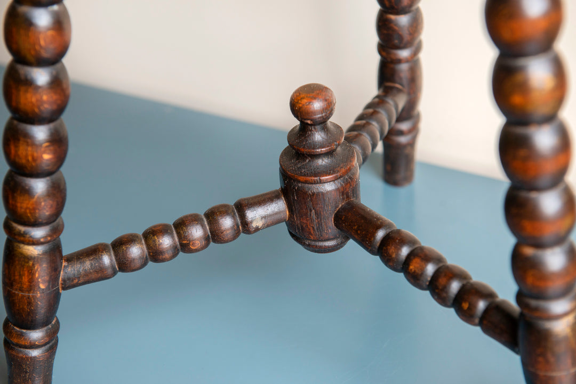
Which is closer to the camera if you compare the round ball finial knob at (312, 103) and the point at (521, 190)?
The point at (521, 190).
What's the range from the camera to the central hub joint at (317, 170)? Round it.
69 cm.
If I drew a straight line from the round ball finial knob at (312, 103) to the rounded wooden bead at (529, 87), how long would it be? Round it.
18 cm.
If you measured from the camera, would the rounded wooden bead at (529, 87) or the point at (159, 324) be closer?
The rounded wooden bead at (529, 87).
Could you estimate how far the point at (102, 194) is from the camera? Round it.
91 cm.
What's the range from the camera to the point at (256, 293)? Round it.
79 cm.
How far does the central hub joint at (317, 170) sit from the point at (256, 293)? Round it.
14 cm.
